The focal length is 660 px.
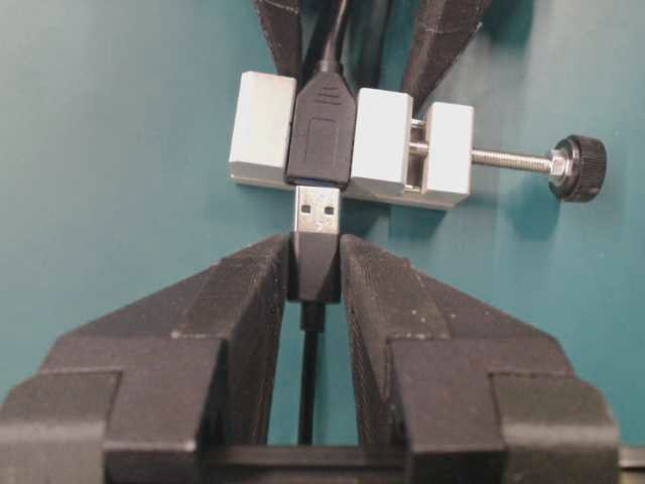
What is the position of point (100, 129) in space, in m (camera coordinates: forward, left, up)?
(0.186, 0.062, 0.035)

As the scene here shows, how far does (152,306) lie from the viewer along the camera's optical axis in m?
0.101

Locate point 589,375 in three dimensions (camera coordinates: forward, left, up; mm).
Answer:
(186, -77, -35)

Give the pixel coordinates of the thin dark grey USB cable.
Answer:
[314,273]

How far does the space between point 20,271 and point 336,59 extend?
4.02 inches

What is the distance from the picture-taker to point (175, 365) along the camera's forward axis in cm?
8.0

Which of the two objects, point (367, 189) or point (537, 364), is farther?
point (367, 189)

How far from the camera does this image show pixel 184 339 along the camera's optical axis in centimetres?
8.6

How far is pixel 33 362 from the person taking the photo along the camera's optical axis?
17.4 cm

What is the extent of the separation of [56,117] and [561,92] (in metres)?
0.149

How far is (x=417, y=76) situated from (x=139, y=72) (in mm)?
81

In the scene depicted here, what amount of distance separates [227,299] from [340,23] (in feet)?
0.321

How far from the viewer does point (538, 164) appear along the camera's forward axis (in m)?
0.172

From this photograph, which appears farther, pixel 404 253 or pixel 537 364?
pixel 404 253

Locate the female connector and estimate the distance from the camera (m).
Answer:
(320, 136), 0.164 m

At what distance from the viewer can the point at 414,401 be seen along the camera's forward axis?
76 millimetres

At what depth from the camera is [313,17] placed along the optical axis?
0.194 metres

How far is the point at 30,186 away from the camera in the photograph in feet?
0.599
